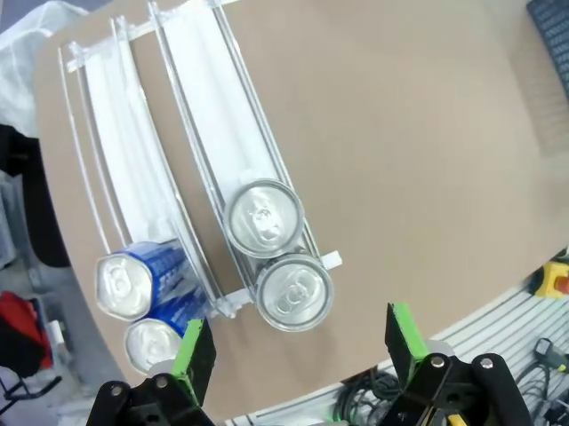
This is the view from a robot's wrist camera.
> 3.7 cm of clearance, enough for the silver-topped can at (295,288)? Return a boolean.
False
> depth of the Pepsi can at (153,339)
Reply in plain English.
21 cm from the camera.
> What's the range from the camera to the silver-topped can at (295,288)? Reply in plain English.
The silver-topped can at (295,288) sits about 22 cm away.
